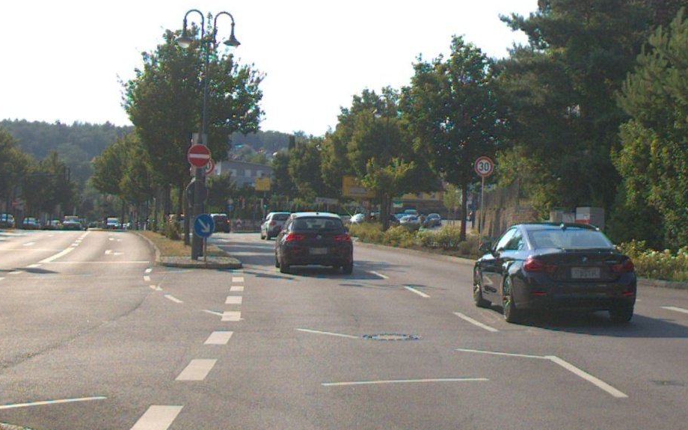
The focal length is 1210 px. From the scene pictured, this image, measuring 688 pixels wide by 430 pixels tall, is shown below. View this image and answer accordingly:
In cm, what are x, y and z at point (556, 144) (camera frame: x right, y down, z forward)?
(708, -225, 4003)

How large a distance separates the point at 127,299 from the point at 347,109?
58330 mm

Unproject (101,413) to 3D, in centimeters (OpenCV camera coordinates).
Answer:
(-178, 140, 906)

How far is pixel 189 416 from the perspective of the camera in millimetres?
8973

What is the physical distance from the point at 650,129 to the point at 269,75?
16.4 m

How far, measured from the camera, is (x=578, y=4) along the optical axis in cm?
4191

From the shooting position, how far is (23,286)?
77.9 ft

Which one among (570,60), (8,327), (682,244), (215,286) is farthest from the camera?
(570,60)

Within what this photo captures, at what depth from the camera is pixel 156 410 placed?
9.16 m

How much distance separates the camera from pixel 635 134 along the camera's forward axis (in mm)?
33394

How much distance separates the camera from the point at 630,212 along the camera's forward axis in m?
33.3

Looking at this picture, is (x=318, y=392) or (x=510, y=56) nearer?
(x=318, y=392)

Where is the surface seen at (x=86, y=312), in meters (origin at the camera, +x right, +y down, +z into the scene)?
(-3.68, 1.34, 17.59)

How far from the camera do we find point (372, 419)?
8843 millimetres

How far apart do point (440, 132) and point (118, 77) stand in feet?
39.8

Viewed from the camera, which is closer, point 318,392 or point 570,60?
point 318,392

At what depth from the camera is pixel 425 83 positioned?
42548 millimetres

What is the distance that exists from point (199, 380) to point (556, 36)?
32750 mm

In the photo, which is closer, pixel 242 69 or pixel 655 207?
pixel 655 207

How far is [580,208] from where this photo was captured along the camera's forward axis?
1479 inches

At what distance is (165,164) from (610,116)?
22209 mm

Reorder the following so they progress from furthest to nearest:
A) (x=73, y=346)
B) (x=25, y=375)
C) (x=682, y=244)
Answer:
(x=682, y=244)
(x=73, y=346)
(x=25, y=375)

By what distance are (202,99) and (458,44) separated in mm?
9102
